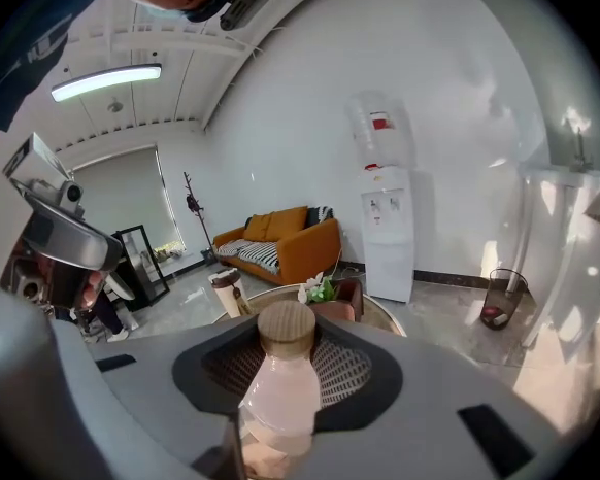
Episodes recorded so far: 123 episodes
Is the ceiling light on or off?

It's on

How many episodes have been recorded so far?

123 episodes

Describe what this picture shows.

A wide-angle view of a bright room with white walls, where a wooden-topped bottle is close to the camera and a sofa, a round table and a water dispenser are further back.

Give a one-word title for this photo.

Lounge

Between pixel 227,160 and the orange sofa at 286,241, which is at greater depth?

Pixel 227,160.

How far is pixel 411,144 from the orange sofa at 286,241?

1.06 m.

